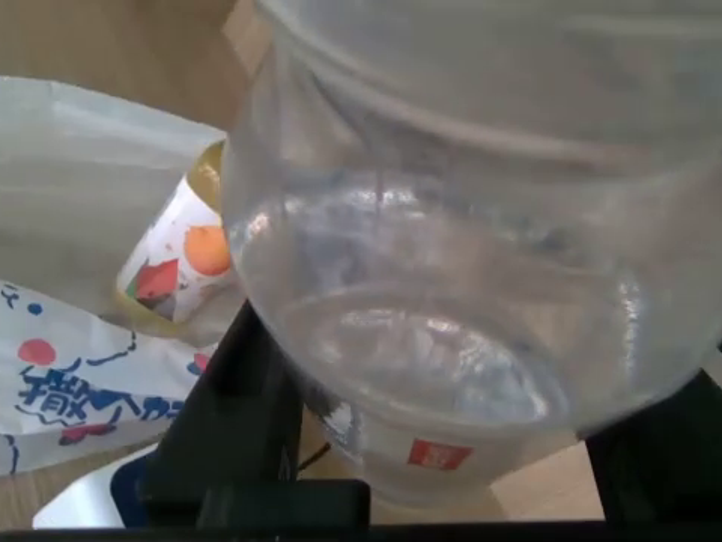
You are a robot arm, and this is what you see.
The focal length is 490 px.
A string stretched from the point at column 551, row 471 to the point at column 530, row 509 would measure 5.0 cm.
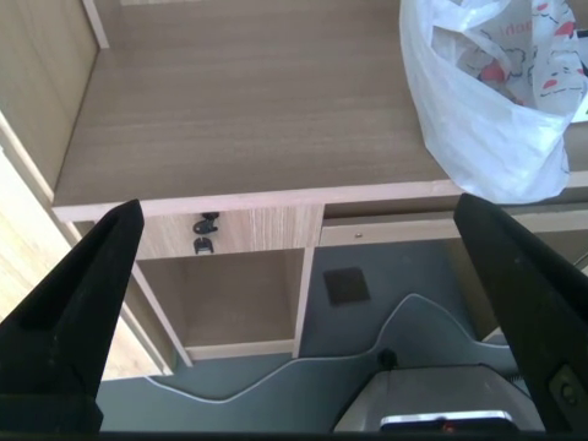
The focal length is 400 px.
A string stretched from the point at column 375, row 409 to the point at column 183, row 61 would measure 72.7 cm.
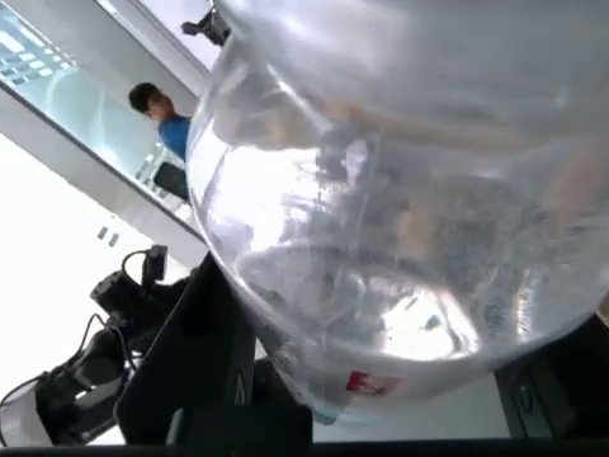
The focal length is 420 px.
A string stretched from the point at column 126, row 319 to the point at column 89, row 368 would measure 8.9 cm.
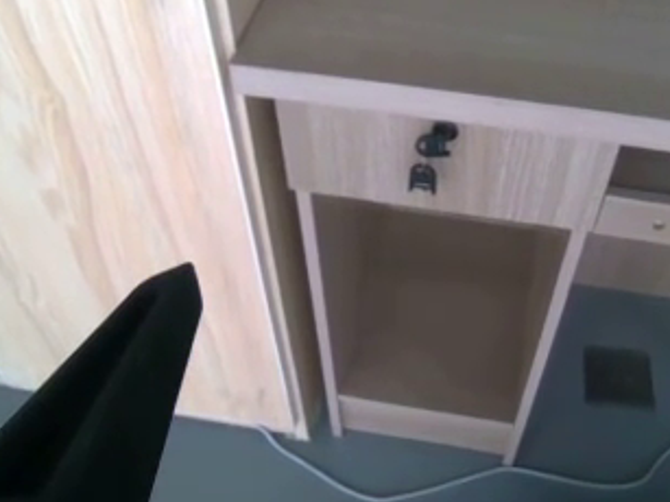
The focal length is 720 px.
A string stretched from the point at column 428, row 116 to the point at column 367, row 208 would measure 47.5 cm.
